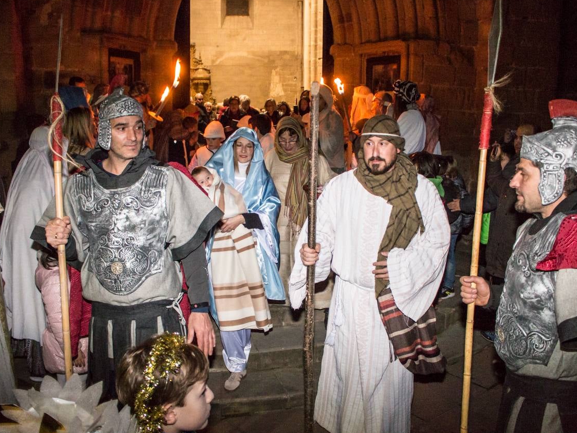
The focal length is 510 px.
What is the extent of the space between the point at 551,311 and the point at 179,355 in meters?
1.62

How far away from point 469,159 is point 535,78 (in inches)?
78.8

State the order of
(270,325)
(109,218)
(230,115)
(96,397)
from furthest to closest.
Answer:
(230,115), (270,325), (109,218), (96,397)

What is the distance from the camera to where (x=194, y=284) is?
2815 millimetres

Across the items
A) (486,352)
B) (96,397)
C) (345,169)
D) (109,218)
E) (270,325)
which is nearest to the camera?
(96,397)

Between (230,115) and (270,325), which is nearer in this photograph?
(270,325)

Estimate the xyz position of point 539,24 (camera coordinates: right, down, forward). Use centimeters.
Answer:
(488, -373, 993)

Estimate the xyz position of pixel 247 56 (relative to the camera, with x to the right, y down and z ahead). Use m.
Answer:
(-2.23, -8.75, 28.19)

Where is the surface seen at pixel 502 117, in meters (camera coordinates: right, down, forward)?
(4.25, -1.97, 10.15)

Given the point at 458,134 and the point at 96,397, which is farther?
the point at 458,134

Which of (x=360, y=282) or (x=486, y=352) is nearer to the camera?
(x=360, y=282)

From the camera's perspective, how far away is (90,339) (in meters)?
2.87

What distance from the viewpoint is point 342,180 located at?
350cm

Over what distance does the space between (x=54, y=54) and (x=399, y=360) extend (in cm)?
820

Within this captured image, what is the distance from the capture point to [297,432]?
4045mm

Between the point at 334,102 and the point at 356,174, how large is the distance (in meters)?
6.90

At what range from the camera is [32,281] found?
170 inches

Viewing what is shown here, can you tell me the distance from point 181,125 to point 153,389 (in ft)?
18.0

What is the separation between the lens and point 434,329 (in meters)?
3.45

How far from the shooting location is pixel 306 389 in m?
2.82

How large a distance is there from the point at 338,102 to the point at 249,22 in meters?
19.9

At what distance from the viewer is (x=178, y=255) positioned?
2.82 metres

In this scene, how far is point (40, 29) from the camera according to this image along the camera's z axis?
28.8 ft
